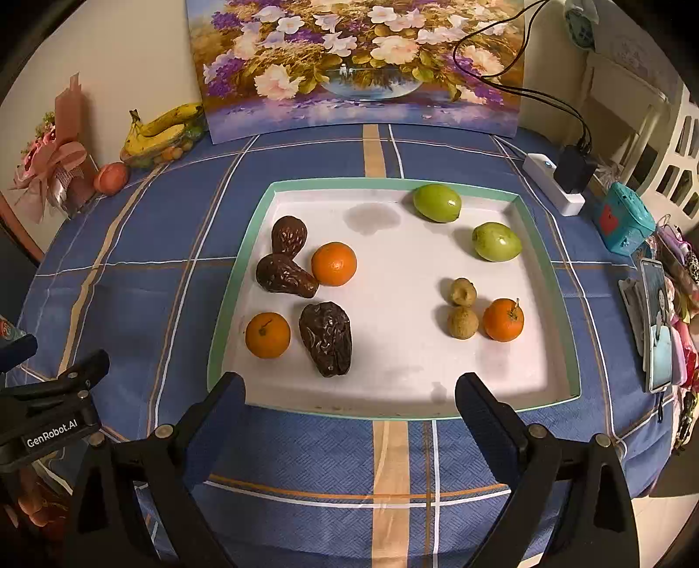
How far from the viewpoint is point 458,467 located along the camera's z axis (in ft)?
0.508

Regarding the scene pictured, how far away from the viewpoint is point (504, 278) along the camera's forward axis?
0.745ft

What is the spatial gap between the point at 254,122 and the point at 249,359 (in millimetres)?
417

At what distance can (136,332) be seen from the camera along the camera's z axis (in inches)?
8.79

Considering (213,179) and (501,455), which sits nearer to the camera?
(501,455)

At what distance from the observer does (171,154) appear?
0.391m

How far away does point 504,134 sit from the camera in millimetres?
368

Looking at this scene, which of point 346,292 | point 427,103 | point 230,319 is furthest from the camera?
point 427,103

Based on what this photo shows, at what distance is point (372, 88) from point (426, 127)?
11.5cm

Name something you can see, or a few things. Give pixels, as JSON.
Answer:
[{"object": "flower painting", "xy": [363, 66]}]

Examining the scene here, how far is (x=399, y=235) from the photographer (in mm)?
258

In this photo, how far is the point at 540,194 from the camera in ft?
0.962

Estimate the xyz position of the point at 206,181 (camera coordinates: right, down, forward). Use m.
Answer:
(-0.214, -0.180, 0.336)

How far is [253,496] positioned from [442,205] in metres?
0.303

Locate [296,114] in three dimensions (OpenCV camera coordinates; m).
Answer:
(-0.089, -0.320, 0.377)

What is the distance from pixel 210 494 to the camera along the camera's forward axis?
0.484 ft

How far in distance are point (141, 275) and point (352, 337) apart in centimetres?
27.4

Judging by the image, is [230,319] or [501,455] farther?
[230,319]
